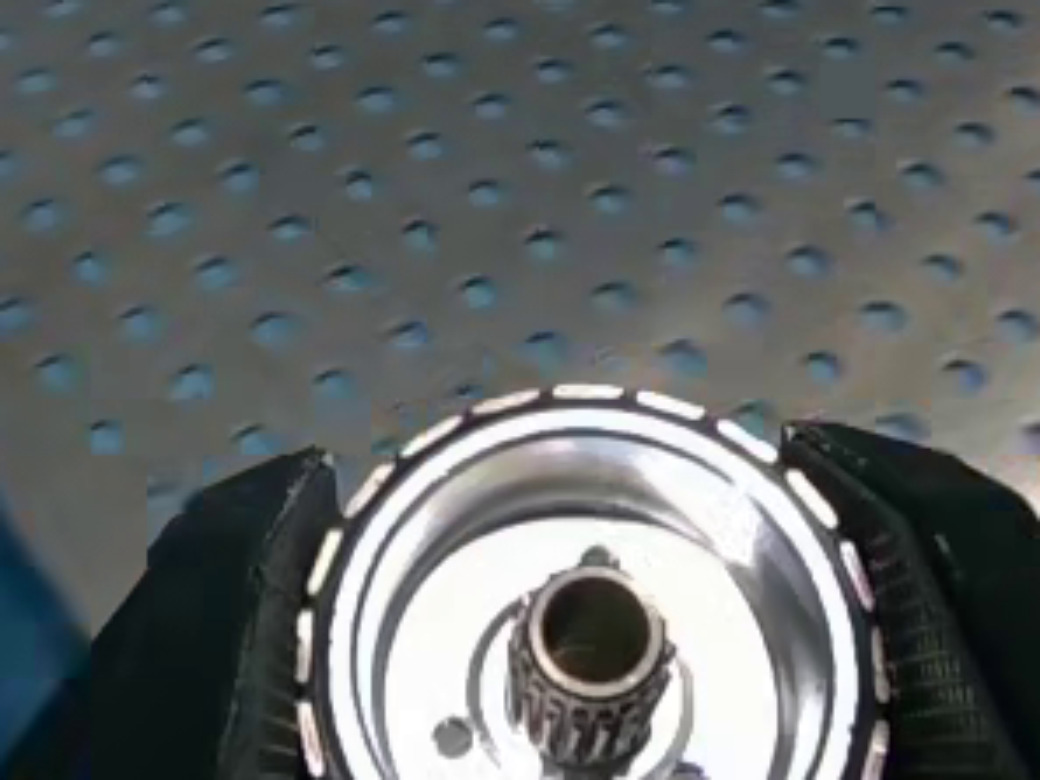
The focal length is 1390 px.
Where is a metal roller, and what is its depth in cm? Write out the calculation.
Position in the image: (583, 722)
Edge pixels: (309, 683), (880, 683)
Size in pixels = 880 - 309 = 571 px
True size ≈ 3.5 cm
Depth = focal length · true size / size in pixels = 1390 · 3.5 / 571 = 8.5 cm
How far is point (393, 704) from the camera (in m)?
0.089
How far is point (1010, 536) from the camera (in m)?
0.082
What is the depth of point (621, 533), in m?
0.096
